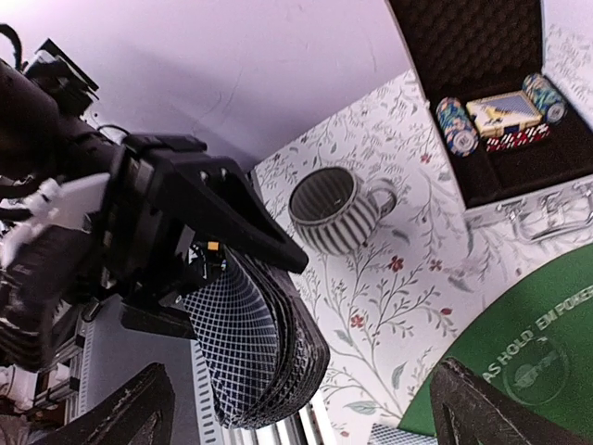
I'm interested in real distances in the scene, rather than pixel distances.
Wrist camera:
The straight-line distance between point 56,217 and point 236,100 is 21.1 inches.
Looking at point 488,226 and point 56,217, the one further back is point 488,226.
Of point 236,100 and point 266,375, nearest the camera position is point 266,375.
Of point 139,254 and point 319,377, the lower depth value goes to point 319,377.
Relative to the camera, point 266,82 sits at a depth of 22.6 inches.
